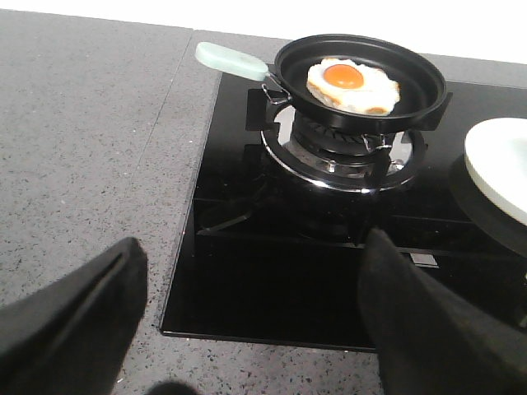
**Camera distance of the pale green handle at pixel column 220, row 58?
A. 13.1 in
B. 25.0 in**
A

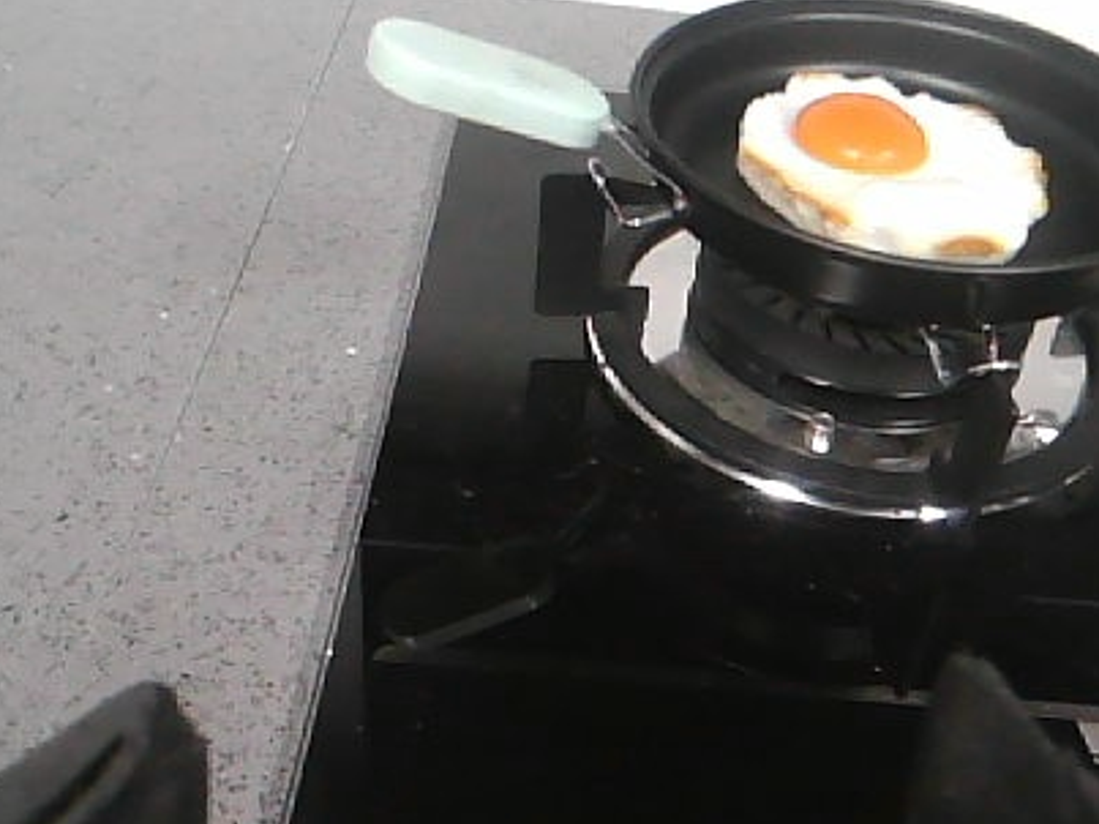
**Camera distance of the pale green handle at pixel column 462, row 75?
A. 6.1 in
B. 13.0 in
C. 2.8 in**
B

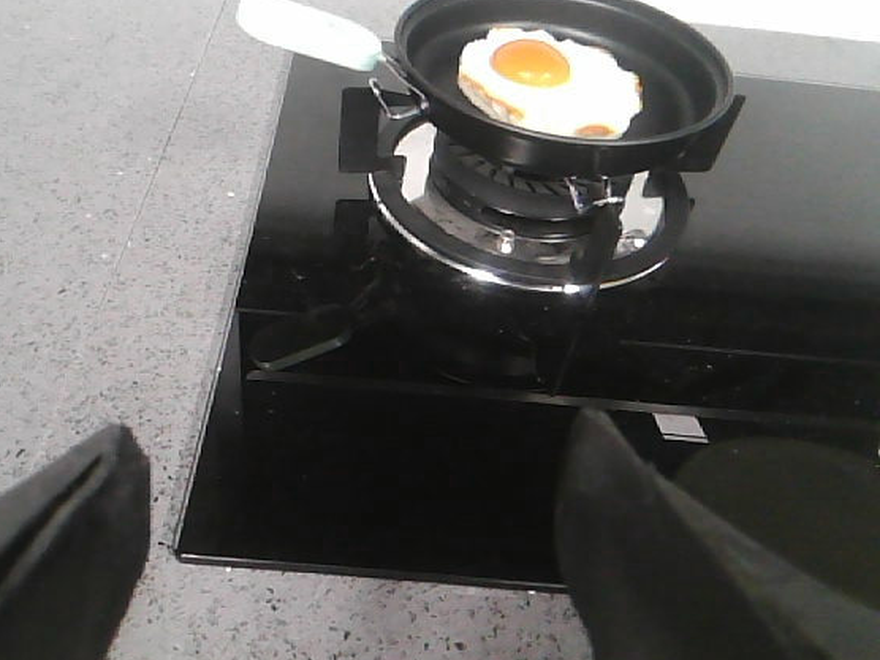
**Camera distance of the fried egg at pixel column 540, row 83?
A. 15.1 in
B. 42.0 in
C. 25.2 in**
A

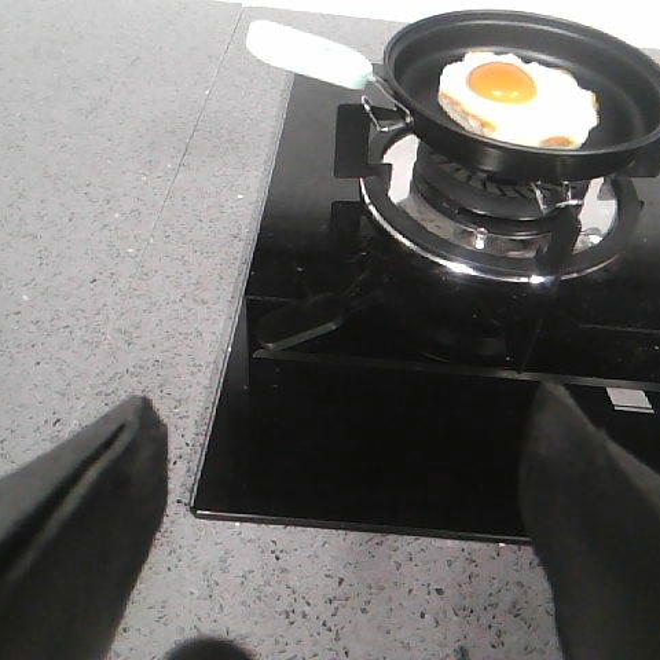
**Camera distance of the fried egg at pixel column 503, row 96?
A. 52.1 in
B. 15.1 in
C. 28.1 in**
B

